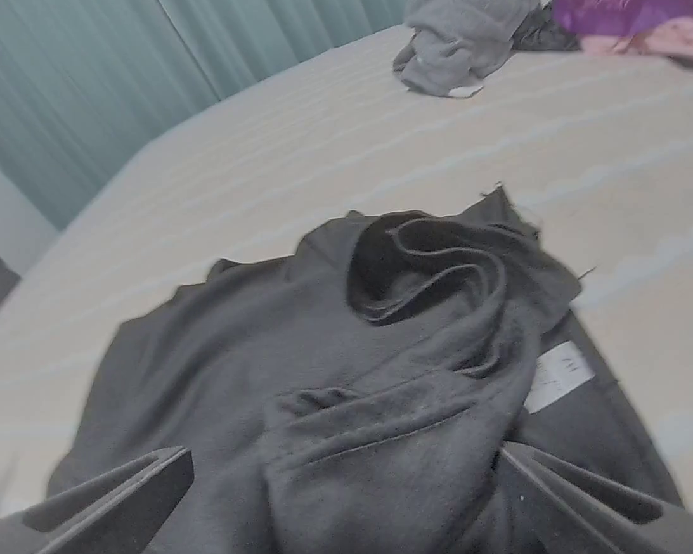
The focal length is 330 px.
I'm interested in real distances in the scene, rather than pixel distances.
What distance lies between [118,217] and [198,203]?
294 millimetres

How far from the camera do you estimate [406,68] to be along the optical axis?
377mm

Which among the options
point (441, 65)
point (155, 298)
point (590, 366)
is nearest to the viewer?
point (590, 366)

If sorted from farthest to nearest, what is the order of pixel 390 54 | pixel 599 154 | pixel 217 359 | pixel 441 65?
pixel 390 54 → pixel 441 65 → pixel 599 154 → pixel 217 359

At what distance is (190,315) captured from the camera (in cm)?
18.6

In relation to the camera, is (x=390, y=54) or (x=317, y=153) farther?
(x=390, y=54)

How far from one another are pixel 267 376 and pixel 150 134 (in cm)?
190.9

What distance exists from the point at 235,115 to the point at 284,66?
0.809m

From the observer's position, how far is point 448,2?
338mm

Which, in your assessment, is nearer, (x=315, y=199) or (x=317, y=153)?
(x=315, y=199)

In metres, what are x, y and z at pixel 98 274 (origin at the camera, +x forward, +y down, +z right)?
(0.396, -0.006, -0.352)

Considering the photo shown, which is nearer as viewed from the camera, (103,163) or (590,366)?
(590,366)

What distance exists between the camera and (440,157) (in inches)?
10.27

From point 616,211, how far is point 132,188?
2.882ft

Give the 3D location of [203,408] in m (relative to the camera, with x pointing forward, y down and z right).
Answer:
(0.150, 0.066, -0.072)

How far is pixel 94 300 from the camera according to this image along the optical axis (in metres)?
0.343

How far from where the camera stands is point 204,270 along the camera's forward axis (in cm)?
28.0

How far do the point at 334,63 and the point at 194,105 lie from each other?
41.00 inches

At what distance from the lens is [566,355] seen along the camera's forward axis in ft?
0.397

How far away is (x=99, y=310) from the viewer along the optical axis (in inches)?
12.52

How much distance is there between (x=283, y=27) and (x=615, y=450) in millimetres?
1669

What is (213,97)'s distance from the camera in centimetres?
143.4

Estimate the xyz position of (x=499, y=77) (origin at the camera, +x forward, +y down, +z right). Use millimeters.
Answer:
(345, -242, 187)
